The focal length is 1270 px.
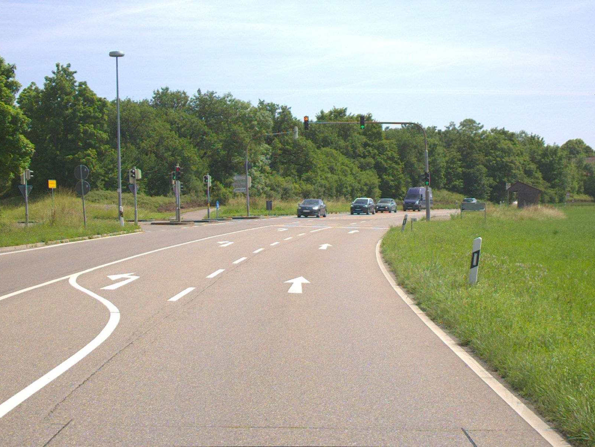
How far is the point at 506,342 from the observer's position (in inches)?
500

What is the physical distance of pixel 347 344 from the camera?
555 inches

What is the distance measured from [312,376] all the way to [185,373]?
3.70 ft

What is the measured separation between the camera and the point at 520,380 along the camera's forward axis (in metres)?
10.5

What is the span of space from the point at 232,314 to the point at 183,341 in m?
3.45

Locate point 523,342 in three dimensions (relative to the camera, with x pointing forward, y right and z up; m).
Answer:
(12.29, 2.17, -1.14)

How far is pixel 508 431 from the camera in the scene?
8693 mm

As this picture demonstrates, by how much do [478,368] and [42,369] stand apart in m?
4.04

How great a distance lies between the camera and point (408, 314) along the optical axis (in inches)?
711

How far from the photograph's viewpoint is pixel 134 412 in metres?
9.36

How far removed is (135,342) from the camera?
1382 centimetres

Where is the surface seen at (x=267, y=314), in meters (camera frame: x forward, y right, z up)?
(17.59, -0.42, -1.24)

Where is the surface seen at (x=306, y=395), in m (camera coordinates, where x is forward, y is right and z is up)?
(10.15, 0.07, -1.36)

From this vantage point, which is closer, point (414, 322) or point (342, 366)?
point (342, 366)

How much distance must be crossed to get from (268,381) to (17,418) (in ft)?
8.76

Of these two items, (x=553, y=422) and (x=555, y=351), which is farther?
(x=555, y=351)

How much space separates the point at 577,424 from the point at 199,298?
40.3ft

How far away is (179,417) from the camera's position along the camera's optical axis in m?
9.09

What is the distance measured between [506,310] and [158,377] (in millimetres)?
5585

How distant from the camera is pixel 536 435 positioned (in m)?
8.61

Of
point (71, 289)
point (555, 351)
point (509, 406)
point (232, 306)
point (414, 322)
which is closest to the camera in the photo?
point (509, 406)

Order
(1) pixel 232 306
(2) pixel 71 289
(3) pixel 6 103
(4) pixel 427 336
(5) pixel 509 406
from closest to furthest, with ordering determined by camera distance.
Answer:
(5) pixel 509 406
(4) pixel 427 336
(1) pixel 232 306
(2) pixel 71 289
(3) pixel 6 103

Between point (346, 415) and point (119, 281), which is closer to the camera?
point (346, 415)
